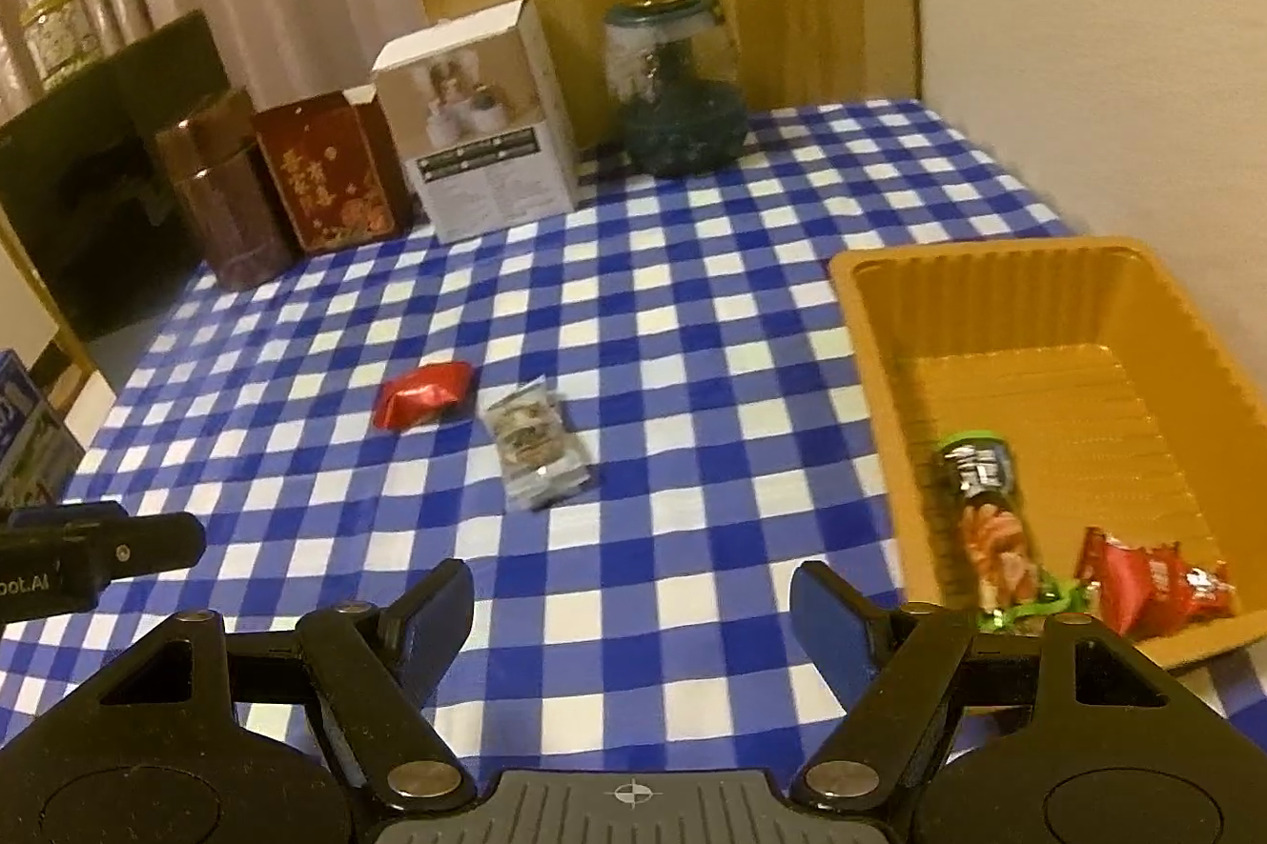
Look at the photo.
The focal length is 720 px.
Question: A speaker who always confuses left and right asks for 'the left one' of the long tube-shaped snack at column 987, row 516 and the red snack packet at column 423, row 394 in this picture. Which do they actually want, the long tube-shaped snack at column 987, row 516 or the red snack packet at column 423, row 394?
Answer: the long tube-shaped snack

Question: Were the wrist camera rolled upside down about its lens axis, would the red snack packet at column 423, row 394 show up to the right or left of the long tube-shaped snack at column 987, row 516?
Answer: right

Question: Panning which way, right or left, would be a mistake if you want the orange tray at column 863, row 316 centred in the shot?
Answer: left

